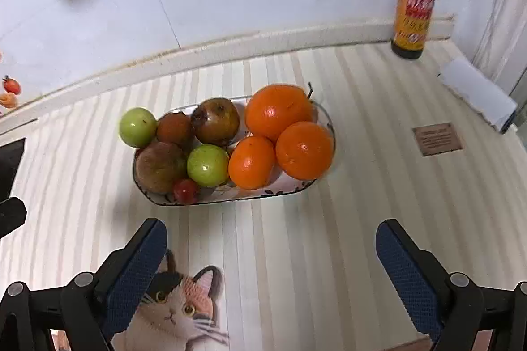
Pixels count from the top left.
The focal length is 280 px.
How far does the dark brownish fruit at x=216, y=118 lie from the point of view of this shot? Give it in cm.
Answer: roughly 33.0 centimeters
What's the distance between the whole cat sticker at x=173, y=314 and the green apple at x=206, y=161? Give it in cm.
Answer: roughly 18.9 centimeters
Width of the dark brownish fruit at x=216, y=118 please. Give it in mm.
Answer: roughly 59 millimeters
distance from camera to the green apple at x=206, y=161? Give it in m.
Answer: roughly 0.307 meters
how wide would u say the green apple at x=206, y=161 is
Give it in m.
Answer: roughly 0.048 meters
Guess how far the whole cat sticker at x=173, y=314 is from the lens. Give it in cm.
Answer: roughly 26.5 centimeters
